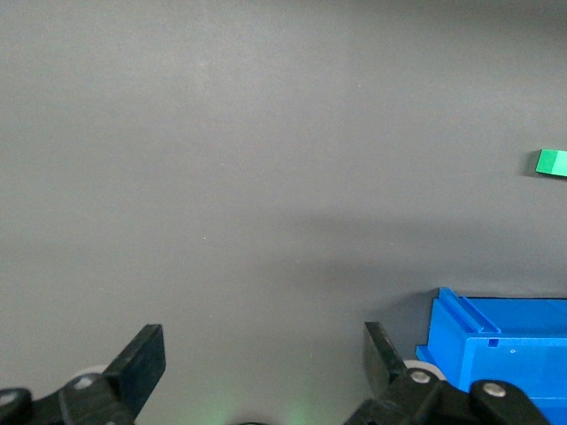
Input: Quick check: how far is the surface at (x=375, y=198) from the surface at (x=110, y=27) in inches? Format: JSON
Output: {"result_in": 18.4}
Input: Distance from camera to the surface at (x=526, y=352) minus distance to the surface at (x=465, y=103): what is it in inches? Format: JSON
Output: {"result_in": 4.1}
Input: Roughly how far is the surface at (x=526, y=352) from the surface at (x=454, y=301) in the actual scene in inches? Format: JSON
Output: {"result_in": 8.4}
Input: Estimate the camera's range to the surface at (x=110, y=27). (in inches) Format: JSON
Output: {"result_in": 19.2}
